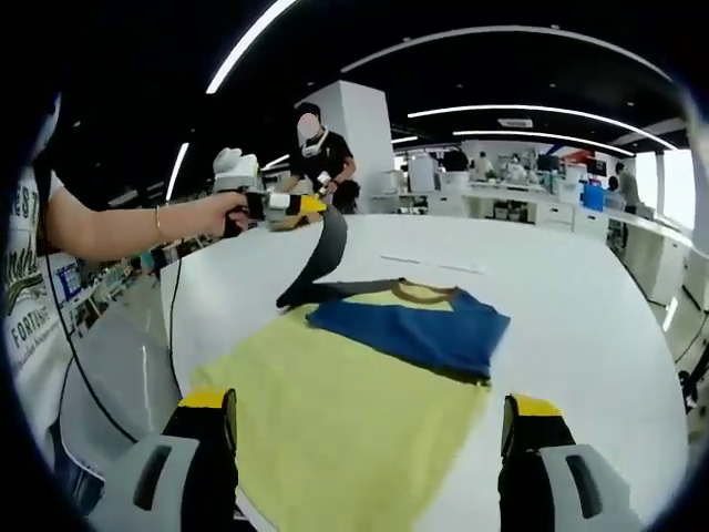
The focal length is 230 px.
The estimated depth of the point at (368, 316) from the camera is three hundred seventy-four millimetres.
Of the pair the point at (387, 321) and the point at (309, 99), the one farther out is the point at (309, 99).
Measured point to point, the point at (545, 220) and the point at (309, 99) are three thousand four hundred sixty-nine millimetres apart.
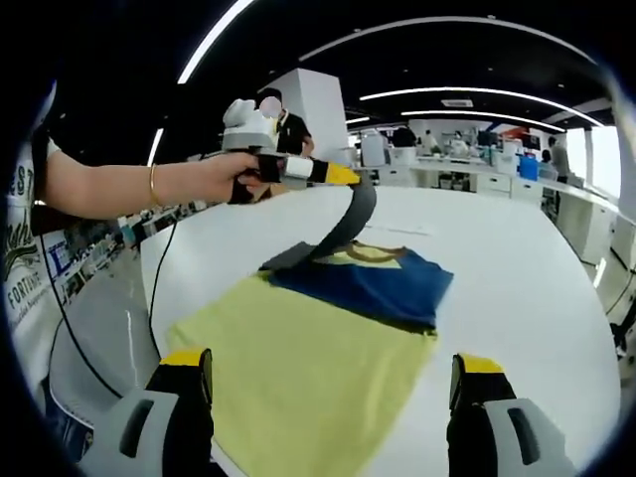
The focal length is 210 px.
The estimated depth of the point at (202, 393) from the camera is sixty millimetres.
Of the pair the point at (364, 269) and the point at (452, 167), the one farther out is the point at (452, 167).
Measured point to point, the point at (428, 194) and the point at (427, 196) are forty-two millimetres apart.
